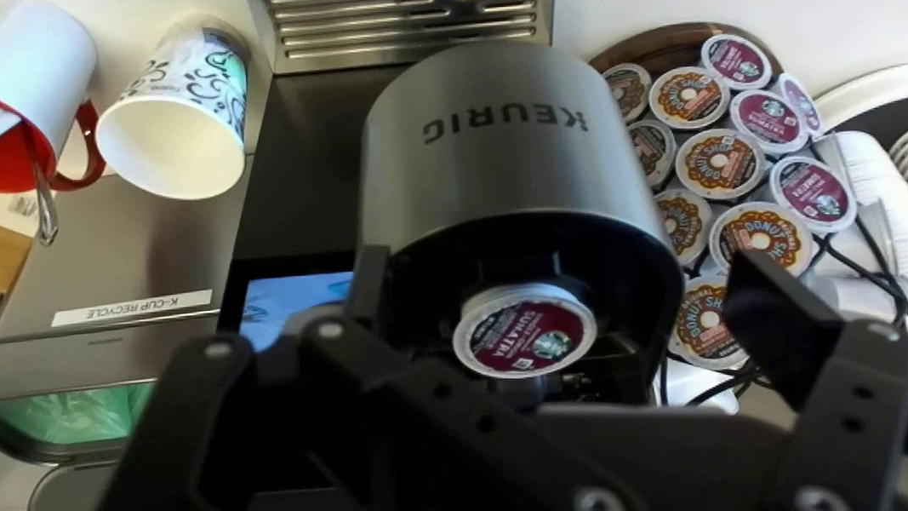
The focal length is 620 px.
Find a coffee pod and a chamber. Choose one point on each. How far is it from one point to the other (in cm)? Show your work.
Coffee pod: pixel (524, 330), depth: about 21.6 cm
Chamber: pixel (621, 264), depth: about 21.0 cm
Difference across the image: about 3.9 cm
Depth difference = 21.6 - 21.0 = 0.6 cm
Distance = sqrt(difference across the image^2 + depth difference^2) = sqrt(3.9^2 + 0.6^2) = 3.9 cm
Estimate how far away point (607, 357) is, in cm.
25.0
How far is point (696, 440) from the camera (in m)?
0.09
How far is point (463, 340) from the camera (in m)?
0.22
